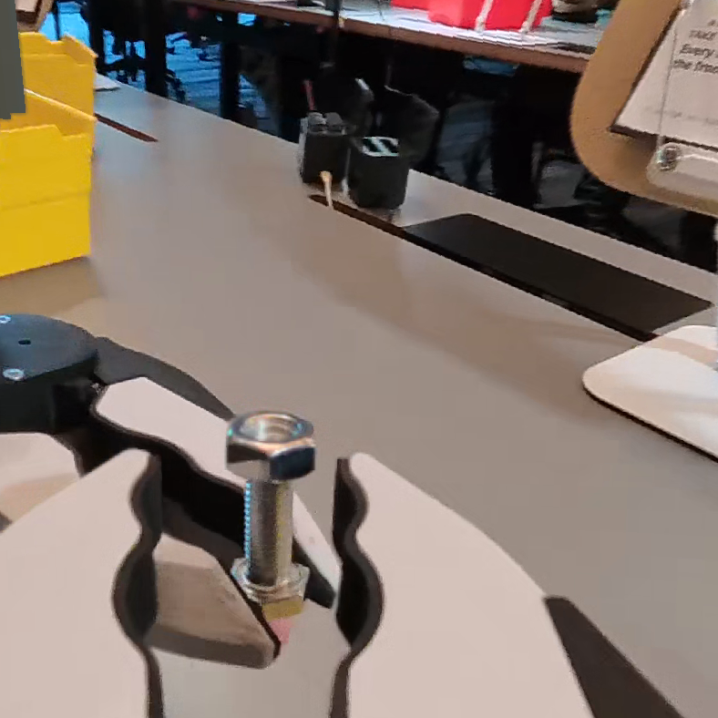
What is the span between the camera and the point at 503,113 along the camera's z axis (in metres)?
2.27

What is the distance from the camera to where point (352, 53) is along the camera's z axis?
2.55 meters

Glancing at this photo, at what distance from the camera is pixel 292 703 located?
0.25m

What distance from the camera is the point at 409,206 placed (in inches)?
31.58

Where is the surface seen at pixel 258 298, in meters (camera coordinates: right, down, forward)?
(-0.081, -0.041, 0.568)

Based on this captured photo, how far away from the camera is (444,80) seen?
2.31 meters

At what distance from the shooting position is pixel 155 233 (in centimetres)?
67.2

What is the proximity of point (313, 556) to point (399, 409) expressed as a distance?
0.957 feet

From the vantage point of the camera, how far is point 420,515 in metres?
0.11

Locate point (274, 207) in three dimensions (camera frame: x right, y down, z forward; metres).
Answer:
(-0.092, -0.142, 0.767)

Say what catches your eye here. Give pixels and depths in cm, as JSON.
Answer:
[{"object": "nut", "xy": [271, 443], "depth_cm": 13.4}, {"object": "bolt", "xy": [267, 518], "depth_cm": 13.9}]

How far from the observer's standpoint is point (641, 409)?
18.52 inches
